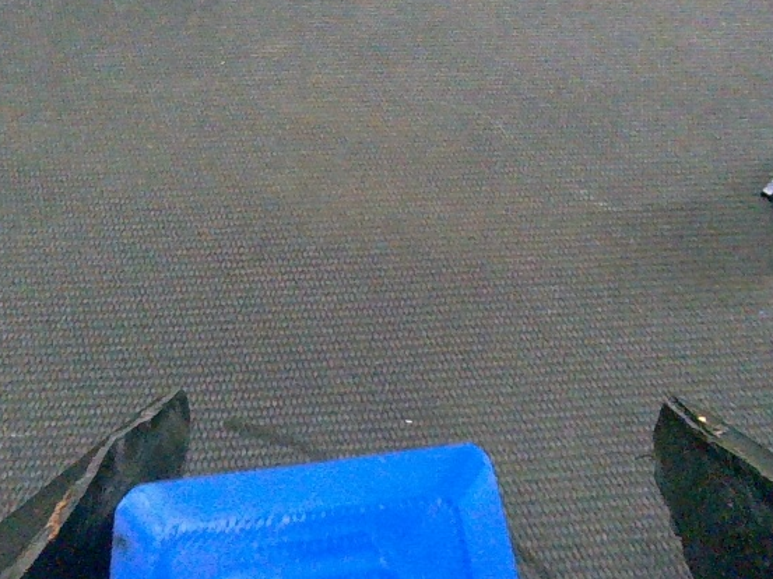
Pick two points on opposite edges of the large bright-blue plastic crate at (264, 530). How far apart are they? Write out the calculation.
True size: about 4.5 cm
Endpoints: (115, 530), (506, 530)
Size in the image = 506 - 115 = 391 px
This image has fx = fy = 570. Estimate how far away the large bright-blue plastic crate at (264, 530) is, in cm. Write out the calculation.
Depth = focal length * true size / size in the image = 570 * 4.5 / 391 = 6.6 cm
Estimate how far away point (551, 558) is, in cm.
12.5
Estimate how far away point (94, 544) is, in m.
0.072
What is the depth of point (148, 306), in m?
0.155
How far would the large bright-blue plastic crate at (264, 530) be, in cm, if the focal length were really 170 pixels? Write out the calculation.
Depth = focal length * true size / size in the image = 170 * 4.5 / 391 = 2.0 cm
